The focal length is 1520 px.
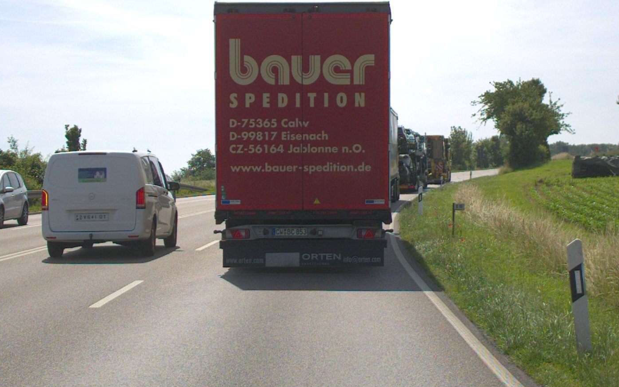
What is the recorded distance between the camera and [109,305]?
1713 cm

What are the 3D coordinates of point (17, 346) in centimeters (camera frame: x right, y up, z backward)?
(-253, -131, -1315)

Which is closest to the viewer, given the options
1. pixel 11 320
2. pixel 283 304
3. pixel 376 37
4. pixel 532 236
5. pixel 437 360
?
pixel 437 360

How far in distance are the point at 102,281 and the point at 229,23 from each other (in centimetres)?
402

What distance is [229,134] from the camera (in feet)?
70.9

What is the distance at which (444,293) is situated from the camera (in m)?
18.7

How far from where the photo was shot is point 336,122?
21.5 m

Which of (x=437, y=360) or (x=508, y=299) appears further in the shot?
(x=508, y=299)

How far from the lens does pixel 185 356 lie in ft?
41.1

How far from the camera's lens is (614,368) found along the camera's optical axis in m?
11.2

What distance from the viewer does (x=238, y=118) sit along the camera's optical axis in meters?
21.6

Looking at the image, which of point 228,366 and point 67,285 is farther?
point 67,285

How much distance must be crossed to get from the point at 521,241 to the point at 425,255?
145 inches

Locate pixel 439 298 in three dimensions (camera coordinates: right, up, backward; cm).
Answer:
(154, -124, -1803)

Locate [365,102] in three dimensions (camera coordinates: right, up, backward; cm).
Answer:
(80, 128, -2156)

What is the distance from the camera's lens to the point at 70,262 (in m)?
25.2

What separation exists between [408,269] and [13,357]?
37.6 ft

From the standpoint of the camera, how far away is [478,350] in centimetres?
1295

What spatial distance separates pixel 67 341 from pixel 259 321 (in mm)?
2444

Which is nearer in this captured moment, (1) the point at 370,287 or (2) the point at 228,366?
(2) the point at 228,366

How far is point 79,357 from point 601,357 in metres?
4.15

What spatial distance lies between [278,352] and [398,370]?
1.48 meters

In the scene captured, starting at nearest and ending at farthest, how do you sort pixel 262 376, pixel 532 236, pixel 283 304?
1. pixel 262 376
2. pixel 283 304
3. pixel 532 236
